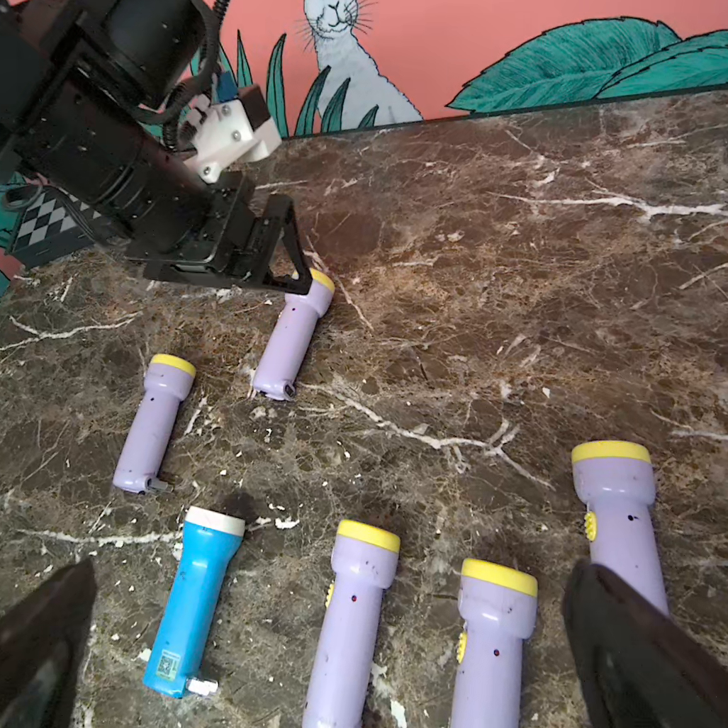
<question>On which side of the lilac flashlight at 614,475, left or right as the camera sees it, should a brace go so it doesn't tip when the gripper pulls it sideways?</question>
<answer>left</answer>
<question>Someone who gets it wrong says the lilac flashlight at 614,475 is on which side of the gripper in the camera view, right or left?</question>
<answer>left</answer>
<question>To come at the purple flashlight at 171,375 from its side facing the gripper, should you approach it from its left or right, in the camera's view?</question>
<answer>right</answer>
